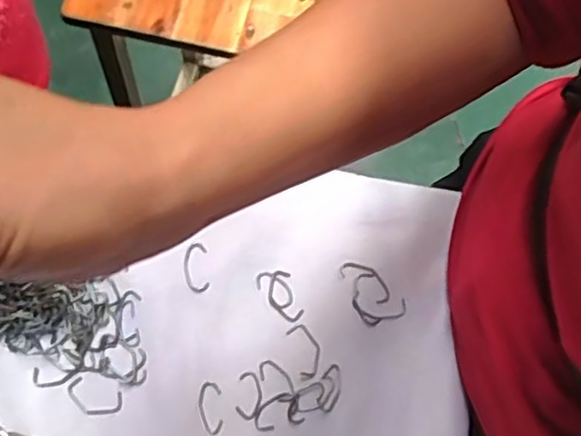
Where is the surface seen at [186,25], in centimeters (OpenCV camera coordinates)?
(-12.2, -22.7, 78.8)

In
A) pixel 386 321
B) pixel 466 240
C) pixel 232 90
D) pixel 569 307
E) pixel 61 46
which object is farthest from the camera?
pixel 61 46

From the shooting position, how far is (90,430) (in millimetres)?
439

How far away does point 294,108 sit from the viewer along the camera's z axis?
22.2 cm

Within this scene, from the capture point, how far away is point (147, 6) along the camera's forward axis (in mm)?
801

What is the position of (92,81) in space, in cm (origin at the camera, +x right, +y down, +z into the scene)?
(-44.1, -30.4, 148.8)

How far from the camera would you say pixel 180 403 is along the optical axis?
1.508ft

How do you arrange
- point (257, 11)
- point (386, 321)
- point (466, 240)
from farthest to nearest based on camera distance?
point (257, 11)
point (386, 321)
point (466, 240)

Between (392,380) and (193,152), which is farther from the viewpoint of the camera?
(392,380)

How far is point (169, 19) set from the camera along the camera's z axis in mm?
793

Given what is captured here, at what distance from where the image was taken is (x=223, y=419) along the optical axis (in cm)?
45.8

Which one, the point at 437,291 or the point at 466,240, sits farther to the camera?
the point at 437,291

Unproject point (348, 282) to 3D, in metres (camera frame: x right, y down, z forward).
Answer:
(0.044, 0.049, 0.496)

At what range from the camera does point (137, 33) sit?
2.619 ft

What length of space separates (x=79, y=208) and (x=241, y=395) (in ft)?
1.079

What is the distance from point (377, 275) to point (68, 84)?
1159mm

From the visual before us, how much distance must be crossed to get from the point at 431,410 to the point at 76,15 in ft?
2.035

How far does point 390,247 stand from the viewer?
0.507 meters

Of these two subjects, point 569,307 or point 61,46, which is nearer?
point 569,307

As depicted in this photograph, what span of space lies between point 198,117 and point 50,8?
152.8 centimetres

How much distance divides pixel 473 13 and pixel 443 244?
0.259 m

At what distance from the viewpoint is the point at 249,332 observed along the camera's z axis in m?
0.482

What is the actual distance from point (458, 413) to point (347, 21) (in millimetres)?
319
